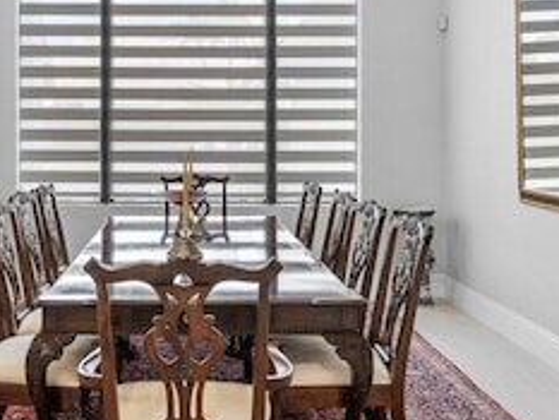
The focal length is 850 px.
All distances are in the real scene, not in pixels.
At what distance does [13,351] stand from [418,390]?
1.98m

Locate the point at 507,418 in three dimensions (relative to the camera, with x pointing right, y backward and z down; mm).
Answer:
(921, -3702, 851)

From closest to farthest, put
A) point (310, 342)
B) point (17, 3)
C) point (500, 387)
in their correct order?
point (310, 342) < point (500, 387) < point (17, 3)

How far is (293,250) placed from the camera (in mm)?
3593

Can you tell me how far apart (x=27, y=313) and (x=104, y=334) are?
1.68 metres

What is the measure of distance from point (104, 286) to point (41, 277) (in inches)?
90.6

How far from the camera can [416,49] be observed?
609 cm

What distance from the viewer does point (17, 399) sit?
270 centimetres

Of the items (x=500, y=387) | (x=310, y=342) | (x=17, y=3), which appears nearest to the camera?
(x=310, y=342)

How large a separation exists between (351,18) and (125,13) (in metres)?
1.62

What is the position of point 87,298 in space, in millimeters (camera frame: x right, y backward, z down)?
(-590, -2569, 269)

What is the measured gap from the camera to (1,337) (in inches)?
119

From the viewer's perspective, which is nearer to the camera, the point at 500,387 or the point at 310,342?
the point at 310,342

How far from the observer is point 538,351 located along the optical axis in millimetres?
4728

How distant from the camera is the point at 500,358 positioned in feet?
15.3

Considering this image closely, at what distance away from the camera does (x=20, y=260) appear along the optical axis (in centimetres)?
340

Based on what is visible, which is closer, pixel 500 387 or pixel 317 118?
pixel 500 387

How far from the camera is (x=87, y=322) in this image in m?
2.55

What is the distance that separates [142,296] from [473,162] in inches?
140

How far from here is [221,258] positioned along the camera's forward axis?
3.32m

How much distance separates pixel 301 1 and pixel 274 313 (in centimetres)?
392

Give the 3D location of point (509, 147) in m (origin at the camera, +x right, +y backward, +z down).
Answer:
(1.31, -5.08, -0.37)

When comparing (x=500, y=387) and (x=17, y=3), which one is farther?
(x=17, y=3)
